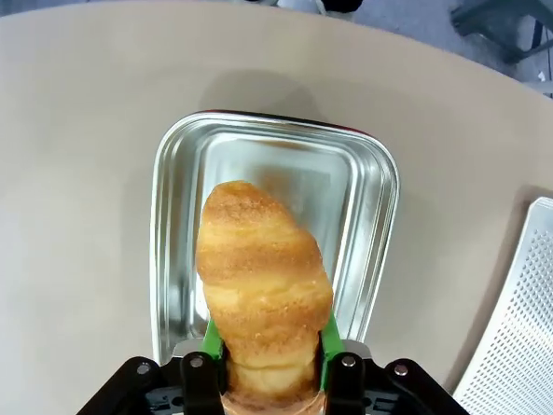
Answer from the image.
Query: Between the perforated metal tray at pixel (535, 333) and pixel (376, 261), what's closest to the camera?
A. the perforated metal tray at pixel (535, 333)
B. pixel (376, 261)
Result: B.
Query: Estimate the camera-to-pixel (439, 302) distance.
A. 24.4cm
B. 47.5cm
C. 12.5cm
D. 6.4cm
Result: A.
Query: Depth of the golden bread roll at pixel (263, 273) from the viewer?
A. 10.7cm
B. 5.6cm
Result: A.
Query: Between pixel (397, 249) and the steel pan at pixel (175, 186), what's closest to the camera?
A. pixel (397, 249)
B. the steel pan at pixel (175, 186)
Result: B.
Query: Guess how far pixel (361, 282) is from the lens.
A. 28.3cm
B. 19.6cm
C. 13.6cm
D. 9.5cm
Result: B.
